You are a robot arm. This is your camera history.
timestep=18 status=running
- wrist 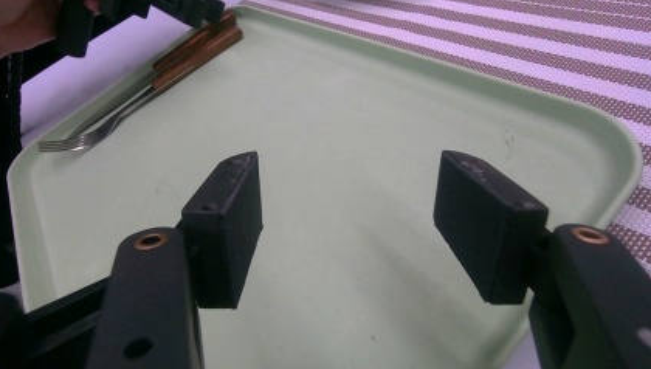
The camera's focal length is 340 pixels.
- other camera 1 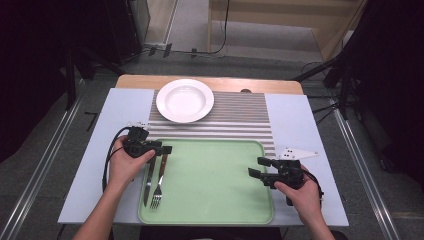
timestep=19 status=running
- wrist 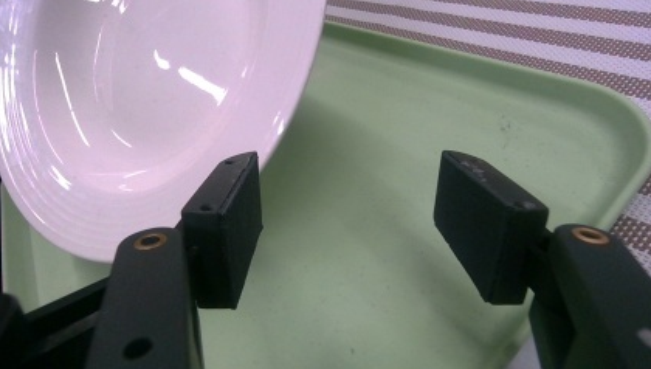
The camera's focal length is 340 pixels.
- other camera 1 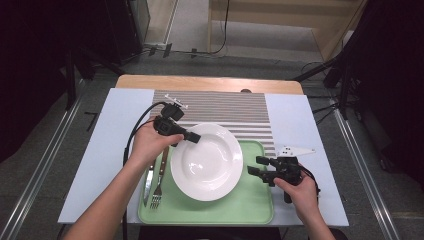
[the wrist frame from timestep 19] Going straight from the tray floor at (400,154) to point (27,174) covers 19.7 centimeters.
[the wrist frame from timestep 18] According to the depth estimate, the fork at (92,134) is 29.9 centimeters from the camera.
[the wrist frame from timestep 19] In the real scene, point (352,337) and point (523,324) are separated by 5.6 centimeters, point to point.
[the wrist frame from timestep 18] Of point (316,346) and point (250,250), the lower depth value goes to point (250,250).
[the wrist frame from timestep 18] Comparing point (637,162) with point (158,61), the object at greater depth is point (158,61).
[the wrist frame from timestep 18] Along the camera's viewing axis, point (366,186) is 17.7 centimeters out.
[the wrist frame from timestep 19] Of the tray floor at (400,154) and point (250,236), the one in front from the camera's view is point (250,236).
